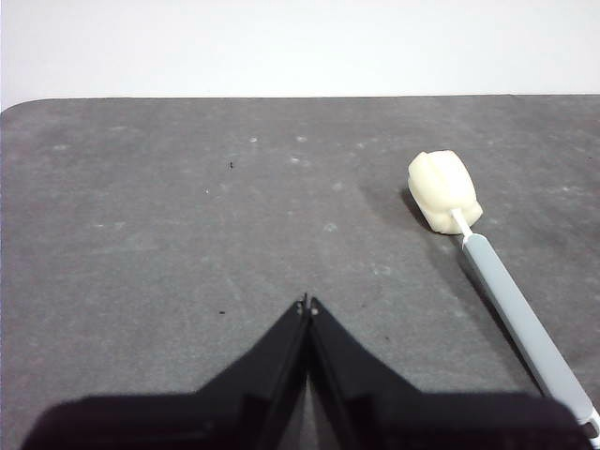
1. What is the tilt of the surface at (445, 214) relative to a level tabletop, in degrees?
Approximately 90 degrees.
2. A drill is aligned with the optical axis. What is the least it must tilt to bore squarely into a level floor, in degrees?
Approximately 57 degrees.
